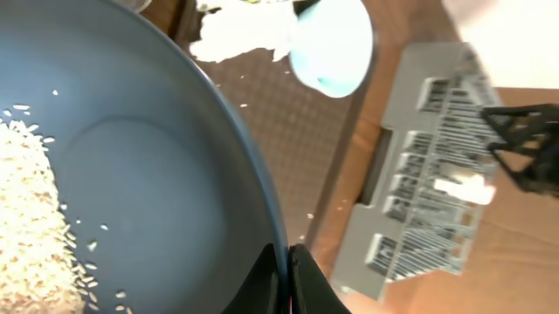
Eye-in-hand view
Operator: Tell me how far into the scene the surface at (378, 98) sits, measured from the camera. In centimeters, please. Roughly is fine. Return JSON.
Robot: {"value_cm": 51}
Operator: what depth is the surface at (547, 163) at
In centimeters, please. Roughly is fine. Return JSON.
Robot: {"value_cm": 34}
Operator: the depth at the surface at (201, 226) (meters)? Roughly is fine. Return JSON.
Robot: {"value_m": 0.13}
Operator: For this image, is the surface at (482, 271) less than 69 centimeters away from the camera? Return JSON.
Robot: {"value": false}
